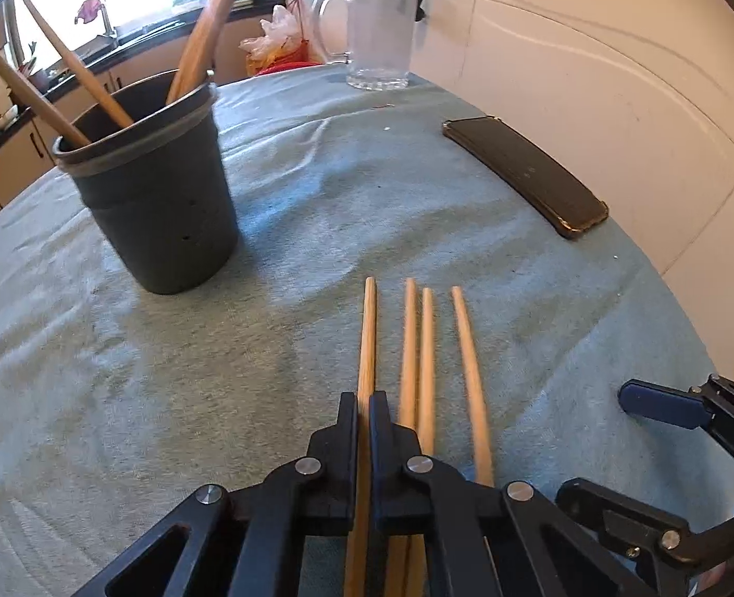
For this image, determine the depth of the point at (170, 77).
4.4 in.
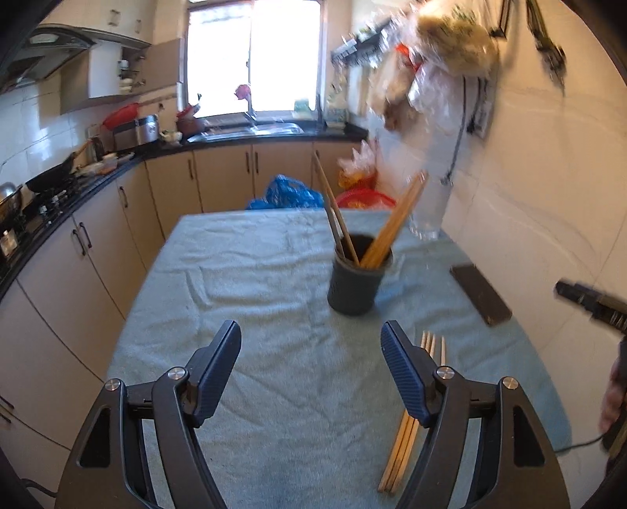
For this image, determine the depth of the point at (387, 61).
30.4 in.
